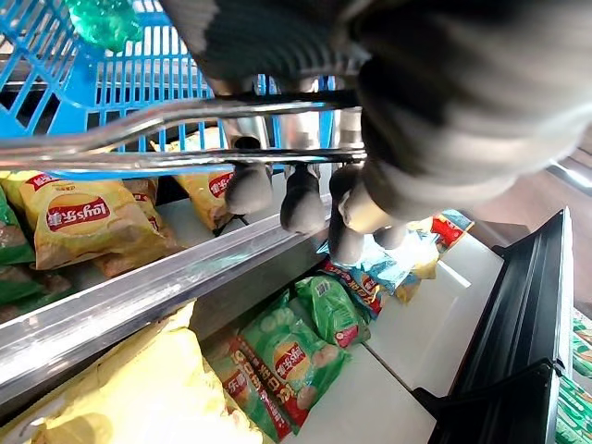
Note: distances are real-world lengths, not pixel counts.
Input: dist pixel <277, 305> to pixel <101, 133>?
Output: Pixel <101, 133> lies at a distance from pixel <277, 305> of about 461 mm.
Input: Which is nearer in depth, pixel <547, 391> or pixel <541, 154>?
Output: Of pixel <541, 154> and pixel <547, 391>, the one nearer the lens is pixel <541, 154>.
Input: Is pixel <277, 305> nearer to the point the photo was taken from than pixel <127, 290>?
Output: no
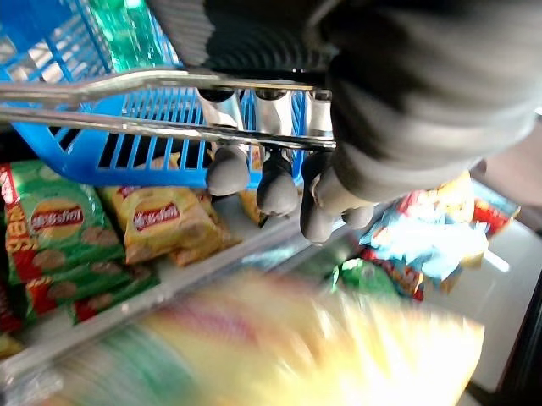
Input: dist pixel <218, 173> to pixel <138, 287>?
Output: Pixel <138, 287> lies at a distance from pixel <218, 173> of about 472 mm.
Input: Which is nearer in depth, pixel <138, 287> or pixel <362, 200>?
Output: Of pixel <362, 200> and pixel <138, 287>, the one nearer the lens is pixel <362, 200>.
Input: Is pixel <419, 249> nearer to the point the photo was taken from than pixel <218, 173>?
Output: no
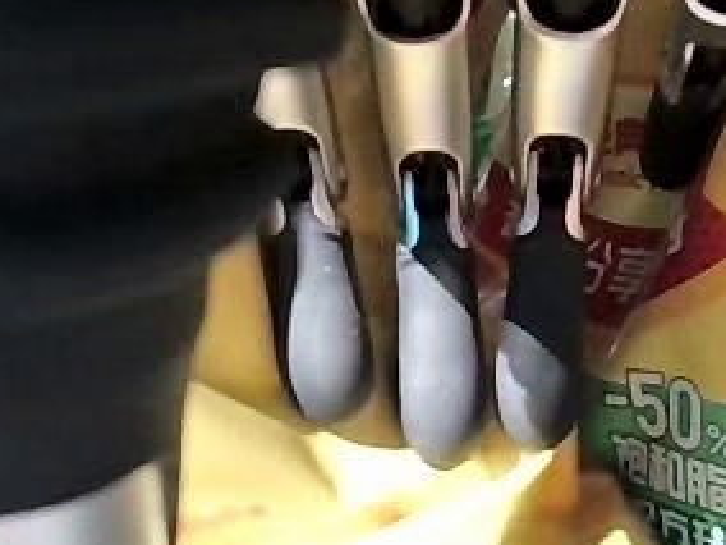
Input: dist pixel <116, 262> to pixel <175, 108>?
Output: Pixel <175, 108> lies at a distance from pixel <116, 262> of about 11 mm.
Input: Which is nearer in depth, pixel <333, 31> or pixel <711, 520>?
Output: Of pixel <711, 520> and pixel <333, 31>, the one nearer the lens is pixel <333, 31>.
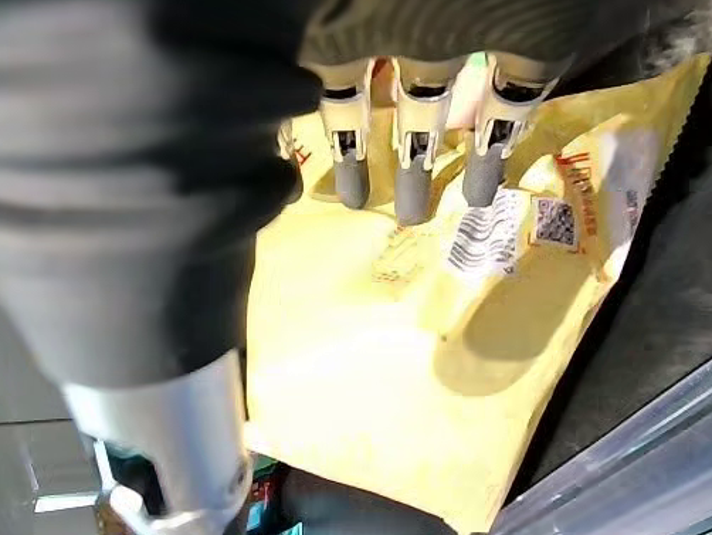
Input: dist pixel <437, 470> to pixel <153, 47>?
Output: Pixel <153, 47> lies at a distance from pixel <437, 470> of about 173 mm.
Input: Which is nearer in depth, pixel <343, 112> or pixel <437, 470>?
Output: Of pixel <437, 470> and pixel <343, 112>, the one nearer the lens is pixel <343, 112>.
